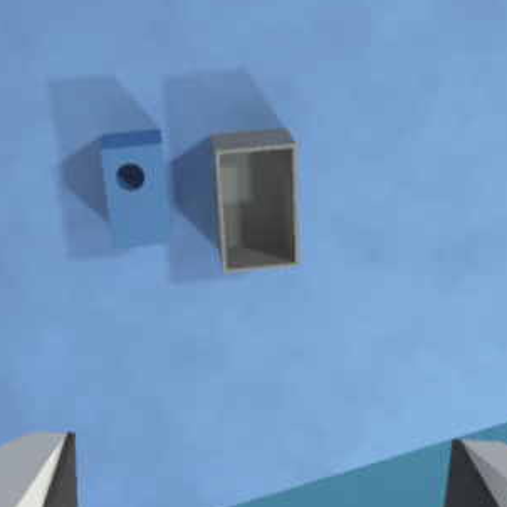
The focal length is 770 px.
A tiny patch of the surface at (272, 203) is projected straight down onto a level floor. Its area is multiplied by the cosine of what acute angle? Approximately 0°.
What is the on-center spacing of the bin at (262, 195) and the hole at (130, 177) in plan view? Approximately 8.1 cm.
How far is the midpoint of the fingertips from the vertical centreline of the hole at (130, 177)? Approximately 6.4 cm.
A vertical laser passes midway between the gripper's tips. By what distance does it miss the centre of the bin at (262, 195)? Approximately 9.3 cm.
